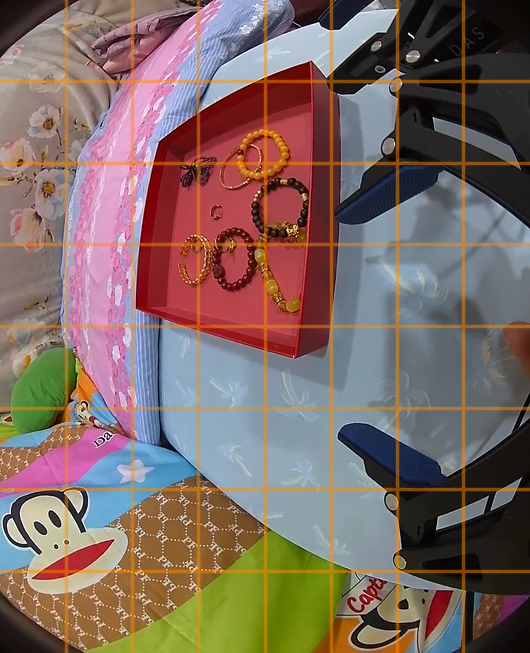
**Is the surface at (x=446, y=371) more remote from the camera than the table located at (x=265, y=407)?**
no

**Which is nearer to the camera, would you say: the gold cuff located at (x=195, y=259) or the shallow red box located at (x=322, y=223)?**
the shallow red box

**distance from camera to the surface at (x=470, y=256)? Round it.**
12 cm

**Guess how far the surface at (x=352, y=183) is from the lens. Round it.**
16 cm

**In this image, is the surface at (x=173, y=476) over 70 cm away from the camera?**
no

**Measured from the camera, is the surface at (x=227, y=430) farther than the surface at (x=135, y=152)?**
no

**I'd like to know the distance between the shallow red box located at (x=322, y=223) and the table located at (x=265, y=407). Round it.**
17 cm

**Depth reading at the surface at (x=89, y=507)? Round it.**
21 cm

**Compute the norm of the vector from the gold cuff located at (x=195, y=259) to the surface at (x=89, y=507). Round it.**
37 cm

